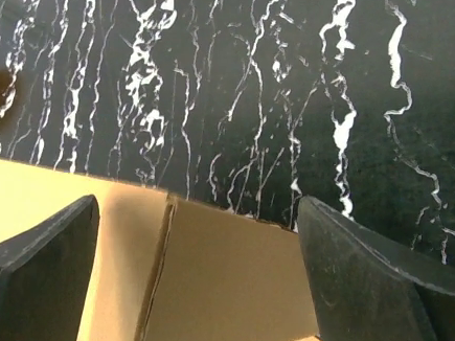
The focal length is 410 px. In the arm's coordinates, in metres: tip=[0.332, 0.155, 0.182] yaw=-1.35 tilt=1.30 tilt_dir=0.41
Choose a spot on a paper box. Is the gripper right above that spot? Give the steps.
Paper box: pixel (199, 310)
Spot straight below the gripper: (197, 205)
Gap right in the image ≈ -0.012 m
Gap up in the image ≈ -0.035 m
Image right, in the arm's axes = (cos(yaw), sin(yaw)) = (cos(-1.35), sin(-1.35)) = (0.219, -0.976)
Image up, in the arm's axes = (-sin(yaw), cos(yaw)) = (0.976, 0.219)
Move = gap right × image right + gap up × image up = -0.012 × (0.219, -0.976) + (-0.035) × (0.976, 0.219) = (-0.037, 0.004) m
New position = tip + move = (0.332, 0.155) + (-0.037, 0.004) = (0.295, 0.159) m
Distance to move = √((-0.037)² + 0.004²) = 0.037 m
Lined up (within 0.02 m)? 0.037 ≥ 0.02, so no
